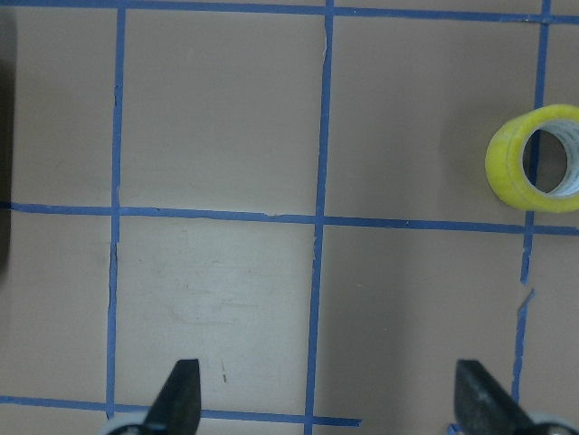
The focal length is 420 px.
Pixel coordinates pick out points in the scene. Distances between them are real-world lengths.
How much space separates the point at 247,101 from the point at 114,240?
22.7 cm

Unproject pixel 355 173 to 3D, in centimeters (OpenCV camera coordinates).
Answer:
(7.4, -5.3, 48.7)

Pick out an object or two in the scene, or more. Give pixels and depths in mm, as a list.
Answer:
- tape (502,163): 442 mm

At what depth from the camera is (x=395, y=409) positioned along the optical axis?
49.8 centimetres

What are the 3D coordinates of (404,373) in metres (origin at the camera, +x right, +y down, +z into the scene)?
(0.133, 0.182, 0.496)

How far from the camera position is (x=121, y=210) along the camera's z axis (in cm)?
49.6

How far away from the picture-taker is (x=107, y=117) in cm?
49.1

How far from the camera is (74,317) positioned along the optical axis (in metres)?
0.503

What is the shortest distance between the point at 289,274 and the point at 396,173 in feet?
0.562

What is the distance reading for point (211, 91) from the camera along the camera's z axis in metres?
0.487

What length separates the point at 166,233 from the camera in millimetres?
496

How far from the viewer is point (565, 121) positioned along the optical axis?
43.5 centimetres

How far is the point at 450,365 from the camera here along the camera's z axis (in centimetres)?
49.4

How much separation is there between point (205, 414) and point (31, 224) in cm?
30.9

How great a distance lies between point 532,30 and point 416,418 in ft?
1.534
